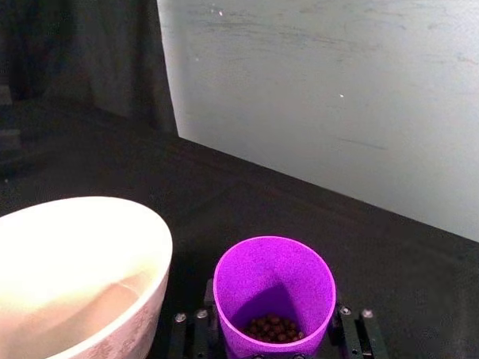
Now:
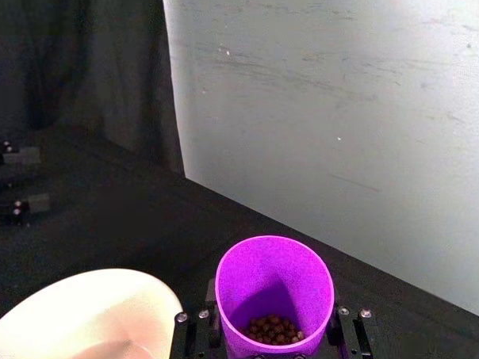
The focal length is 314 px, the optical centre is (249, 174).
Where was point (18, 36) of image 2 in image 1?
out of view
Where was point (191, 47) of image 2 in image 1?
[182, 11]
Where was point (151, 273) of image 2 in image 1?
hidden
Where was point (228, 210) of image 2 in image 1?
[225, 163]
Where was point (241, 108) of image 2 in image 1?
[237, 72]
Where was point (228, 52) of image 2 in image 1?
[220, 13]
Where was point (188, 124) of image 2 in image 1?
[182, 96]
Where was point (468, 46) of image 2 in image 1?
out of view
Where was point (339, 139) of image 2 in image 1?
[341, 95]
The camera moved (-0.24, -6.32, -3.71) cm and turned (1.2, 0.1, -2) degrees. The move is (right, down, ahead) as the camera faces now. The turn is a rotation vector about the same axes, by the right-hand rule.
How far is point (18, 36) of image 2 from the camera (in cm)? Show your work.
Match in image 1: out of view, so can't triangulate
Depth ≈ 68.4 cm
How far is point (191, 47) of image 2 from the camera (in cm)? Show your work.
Match in image 1: (182, 11)
Lens distortion: small
With the camera's turn undone = (182, 11) rotated by (-1.2, -0.1, 2) degrees = (188, 17)
Parallax in y = 17 − 47 = -30 px
Pixels from centre = 17 − 174 = -157 px
Depth = (focal length × move down − pixels from centre × move ahead) ÷ parallax = (314 × (-6.32) − (-157) × (-3.71)) ÷ (-30) = (-1984.48 − 582.47) ÷ (-30) = -2566.95 ÷ (-30) = 85.6 cm
